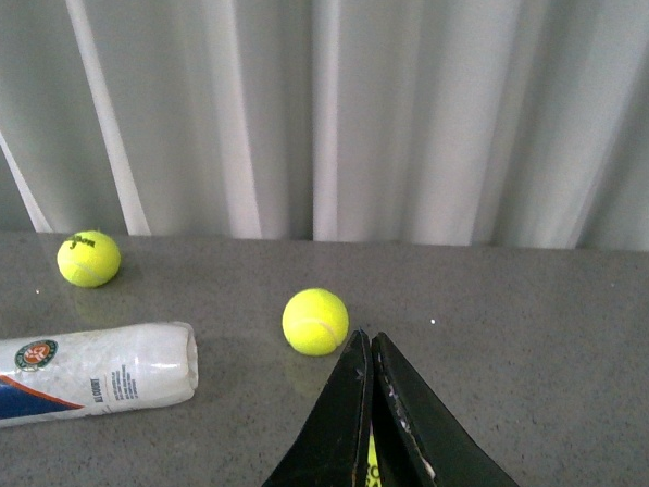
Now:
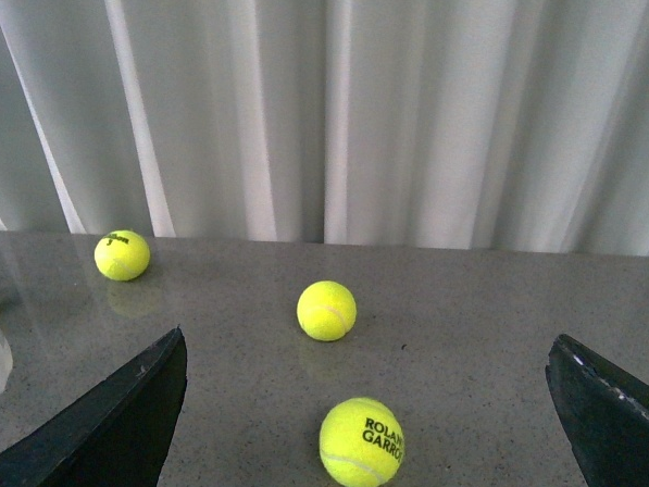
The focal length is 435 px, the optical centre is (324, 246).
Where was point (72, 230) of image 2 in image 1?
[37, 229]
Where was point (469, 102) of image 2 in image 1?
[471, 86]
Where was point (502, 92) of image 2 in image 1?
[508, 75]
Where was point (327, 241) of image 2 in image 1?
[316, 238]
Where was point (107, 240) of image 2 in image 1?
[70, 243]
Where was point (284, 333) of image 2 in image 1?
[269, 346]
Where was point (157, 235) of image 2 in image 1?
[130, 233]
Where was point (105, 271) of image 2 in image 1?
[70, 277]
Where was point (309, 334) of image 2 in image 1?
[296, 348]
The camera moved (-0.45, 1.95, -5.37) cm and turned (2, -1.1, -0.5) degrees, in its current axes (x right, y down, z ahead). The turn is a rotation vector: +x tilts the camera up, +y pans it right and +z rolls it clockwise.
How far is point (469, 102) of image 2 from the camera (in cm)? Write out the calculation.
Match in image 1: (471, 86)
Lens distortion: small
Without the rotation = (471, 86) rotated by (-2, 1.1, 0.5) degrees = (480, 103)
Disparity in x = 480 - 469 = 11 px
Pixels from centre = 480 - 324 = 156 px
Depth = (focal length * move right - pixels from centre * move ahead) / disparity = (435 * (-0.45) - 156 * (-5.37)) / 11 = (-195.75 - (-837.72)) / 11 = 641.97 / 11 = 58.4 cm
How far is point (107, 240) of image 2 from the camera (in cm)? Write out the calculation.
Match in image 1: (70, 243)
Lens distortion: small
Without the rotation = (70, 243) rotated by (-2, 1.1, 0.5) degrees = (81, 256)
Disparity in x = 81 - 107 = -26 px
Pixels from centre = 81 - 324 = -243 px
Depth = (focal length * move right - pixels from centre * move ahead) / disparity = (435 * (-0.45) - (-243) * (-5.37)) / (-26) = (-195.75 - 1304.91) / (-26) = -1500.66 / (-26) = 57.7 cm
